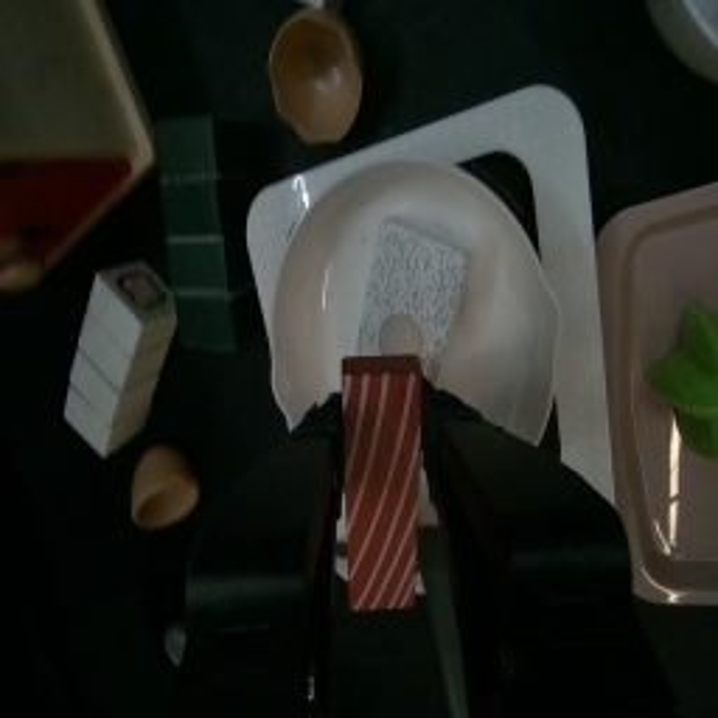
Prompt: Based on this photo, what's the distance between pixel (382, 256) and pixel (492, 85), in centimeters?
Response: 8.1 centimeters

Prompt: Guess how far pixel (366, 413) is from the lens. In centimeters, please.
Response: 12.7 centimeters

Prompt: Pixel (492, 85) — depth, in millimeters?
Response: 193 millimeters

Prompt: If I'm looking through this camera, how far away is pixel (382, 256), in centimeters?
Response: 17.1 centimeters

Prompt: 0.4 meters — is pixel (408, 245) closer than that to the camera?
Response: Yes

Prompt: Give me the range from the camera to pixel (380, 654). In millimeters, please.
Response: 296 millimeters

